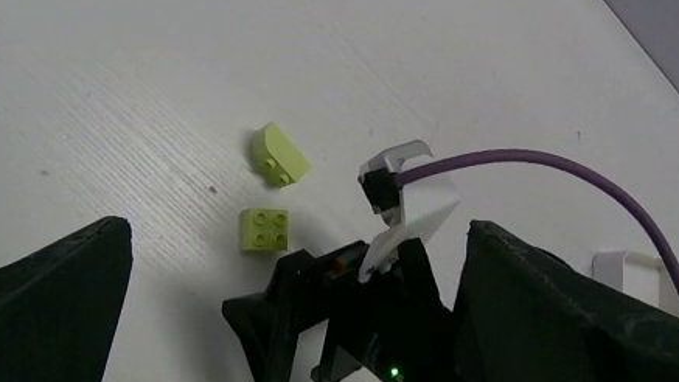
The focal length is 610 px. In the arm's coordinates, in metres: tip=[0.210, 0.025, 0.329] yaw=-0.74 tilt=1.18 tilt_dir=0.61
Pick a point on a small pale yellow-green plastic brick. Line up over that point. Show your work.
Small pale yellow-green plastic brick: at (278, 162)
Spot straight below the gripper: (98, 283)
Error right in the image ≈ 0.118 m
Error up in the image ≈ 0.093 m
Image right, in the arm's axes = (cos(yaw), sin(yaw)) = (cos(-0.74), sin(-0.74)) = (0.738, -0.674)
Image up, in the arm's axes = (-sin(yaw), cos(yaw)) = (0.674, 0.738)
Move = error right × image right + error up × image up = 0.118 × (0.738, -0.674) + 0.093 × (0.674, 0.738) = (0.150, -0.011) m
Goal = tip + move = (0.210, 0.025) + (0.150, -0.011) = (0.360, 0.014) m
Length of the move = √(0.150² + (-0.011)²) = 0.150 m
Lined up already (within 0.02 m)? 0.150 ≥ 0.02, so no
